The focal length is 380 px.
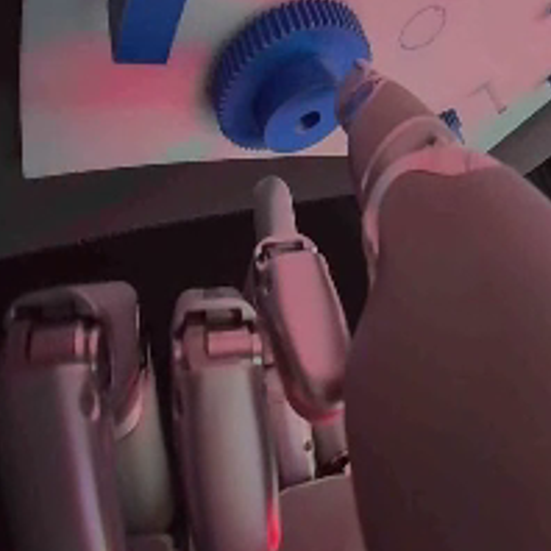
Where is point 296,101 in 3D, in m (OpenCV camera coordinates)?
(0.006, -0.047, 0.121)

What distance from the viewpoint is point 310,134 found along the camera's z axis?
0.143m

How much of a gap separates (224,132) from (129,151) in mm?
44

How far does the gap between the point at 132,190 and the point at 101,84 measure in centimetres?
6.6

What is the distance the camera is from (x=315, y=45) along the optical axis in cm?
11.6

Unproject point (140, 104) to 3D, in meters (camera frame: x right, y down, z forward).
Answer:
(-0.050, -0.047, 0.128)

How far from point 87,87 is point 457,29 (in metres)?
0.159

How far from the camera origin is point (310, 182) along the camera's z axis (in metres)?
0.264

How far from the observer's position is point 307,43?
0.372ft

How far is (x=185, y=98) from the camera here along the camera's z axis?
13.4 centimetres

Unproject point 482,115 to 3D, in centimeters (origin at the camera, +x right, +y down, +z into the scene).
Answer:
(16.1, -10.4, 25.4)

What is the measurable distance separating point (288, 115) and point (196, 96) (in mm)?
37

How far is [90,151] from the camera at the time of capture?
0.138 m

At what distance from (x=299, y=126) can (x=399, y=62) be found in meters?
0.066

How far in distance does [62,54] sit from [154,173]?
0.252 feet

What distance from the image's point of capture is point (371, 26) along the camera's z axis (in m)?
0.132

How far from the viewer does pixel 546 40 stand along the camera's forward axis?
0.590 ft

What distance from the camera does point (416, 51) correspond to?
0.510 feet
